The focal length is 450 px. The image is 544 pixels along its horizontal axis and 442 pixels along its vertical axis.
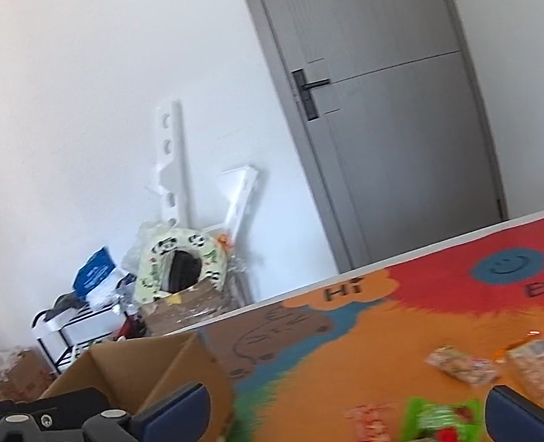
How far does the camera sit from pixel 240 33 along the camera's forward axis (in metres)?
1.866

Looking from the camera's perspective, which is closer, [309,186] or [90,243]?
[309,186]

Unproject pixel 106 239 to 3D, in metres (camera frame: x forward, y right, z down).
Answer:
(2.155, -0.840, 0.072)

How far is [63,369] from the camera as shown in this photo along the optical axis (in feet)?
7.085

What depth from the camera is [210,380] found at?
14.38 inches

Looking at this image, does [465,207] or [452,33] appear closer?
[452,33]

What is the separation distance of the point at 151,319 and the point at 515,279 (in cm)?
167.3

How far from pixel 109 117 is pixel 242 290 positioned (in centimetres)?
103.9

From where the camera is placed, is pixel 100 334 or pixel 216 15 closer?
pixel 216 15

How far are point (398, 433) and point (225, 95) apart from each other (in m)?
1.813

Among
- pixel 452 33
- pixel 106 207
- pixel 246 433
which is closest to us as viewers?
pixel 246 433

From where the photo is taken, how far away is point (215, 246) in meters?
1.779

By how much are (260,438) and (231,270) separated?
1.560 metres

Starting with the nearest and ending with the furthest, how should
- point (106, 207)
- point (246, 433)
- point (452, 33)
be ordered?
point (246, 433), point (452, 33), point (106, 207)

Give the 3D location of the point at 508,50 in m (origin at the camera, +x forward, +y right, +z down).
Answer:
(1.374, 0.818, -0.650)

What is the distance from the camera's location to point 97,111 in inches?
78.65

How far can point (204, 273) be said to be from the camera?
1.834 meters

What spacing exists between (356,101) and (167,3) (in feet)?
3.235

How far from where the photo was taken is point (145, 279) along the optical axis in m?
1.799

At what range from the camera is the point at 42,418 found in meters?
0.152

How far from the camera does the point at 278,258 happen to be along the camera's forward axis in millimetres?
2105

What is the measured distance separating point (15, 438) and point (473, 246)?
58.8 centimetres

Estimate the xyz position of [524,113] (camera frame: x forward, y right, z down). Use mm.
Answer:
(1437, 908, -428)
